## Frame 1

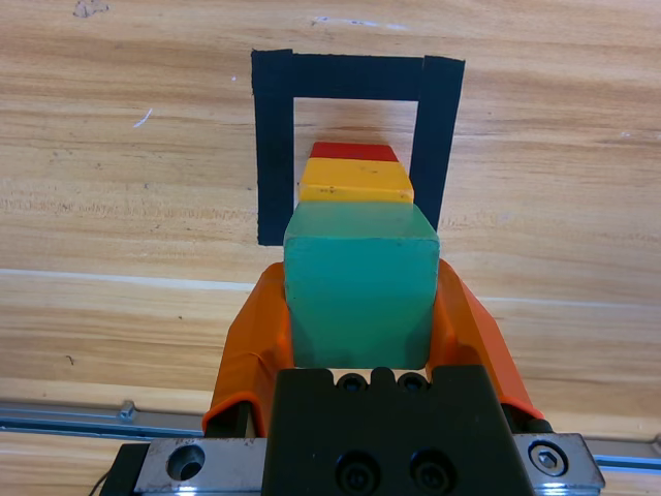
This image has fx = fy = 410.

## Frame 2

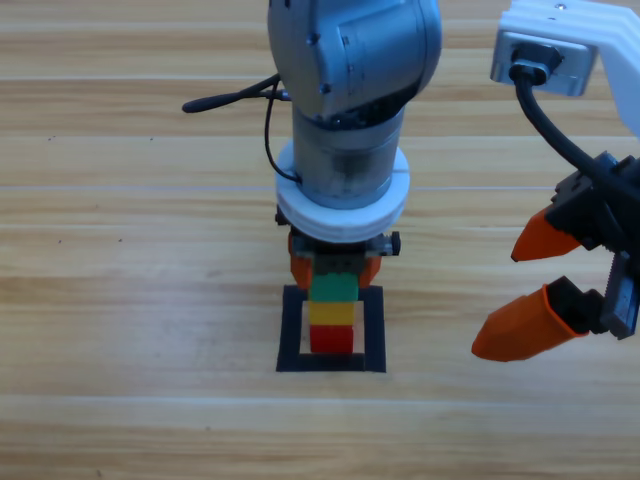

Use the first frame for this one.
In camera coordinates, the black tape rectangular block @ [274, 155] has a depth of 217 millimeters.
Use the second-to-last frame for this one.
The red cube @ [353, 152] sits 189 millimeters from the camera.
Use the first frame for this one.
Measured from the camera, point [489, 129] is 206 millimeters away.
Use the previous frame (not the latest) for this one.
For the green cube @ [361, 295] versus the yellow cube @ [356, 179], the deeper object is the yellow cube.
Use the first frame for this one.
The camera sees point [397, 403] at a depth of 75 millimeters.
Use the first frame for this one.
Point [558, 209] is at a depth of 223 millimeters.
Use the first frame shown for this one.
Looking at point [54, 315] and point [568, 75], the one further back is point [54, 315].
